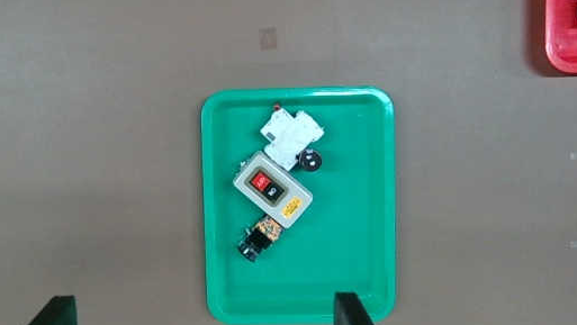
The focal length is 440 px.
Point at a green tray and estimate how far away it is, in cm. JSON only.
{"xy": [337, 250], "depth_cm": 63.0}
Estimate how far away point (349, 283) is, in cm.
63.3
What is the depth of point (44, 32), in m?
0.624
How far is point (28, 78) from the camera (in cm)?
62.9
